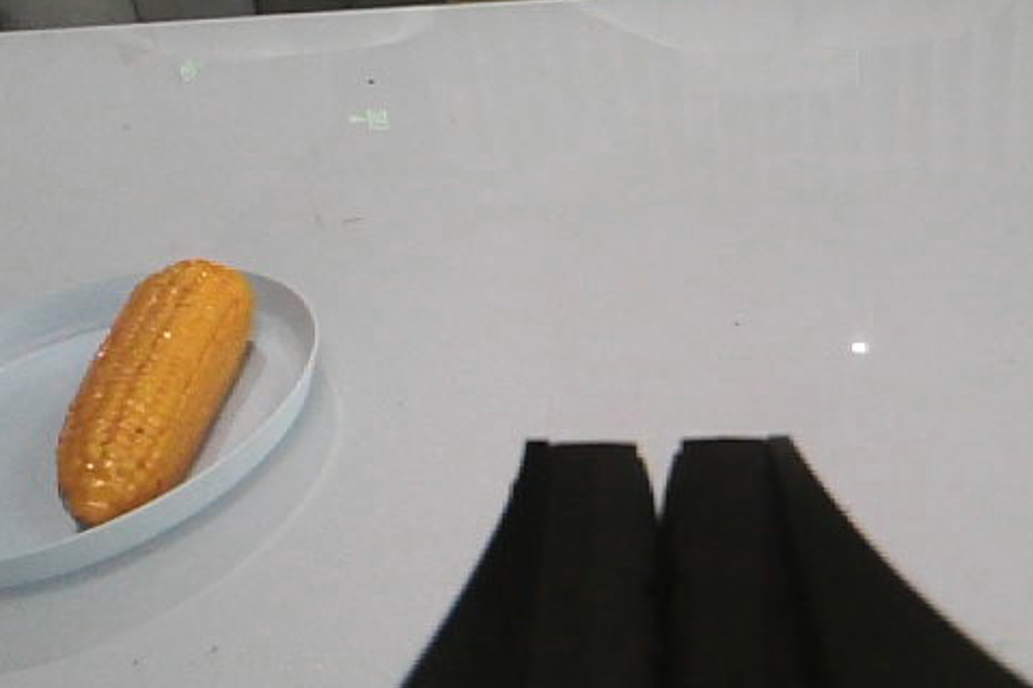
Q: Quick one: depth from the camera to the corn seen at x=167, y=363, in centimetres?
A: 39.4 cm
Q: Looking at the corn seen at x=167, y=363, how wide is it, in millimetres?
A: 47 mm
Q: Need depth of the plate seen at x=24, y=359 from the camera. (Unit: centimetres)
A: 47.0 cm
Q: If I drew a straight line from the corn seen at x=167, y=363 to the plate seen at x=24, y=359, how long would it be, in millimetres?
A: 122 mm
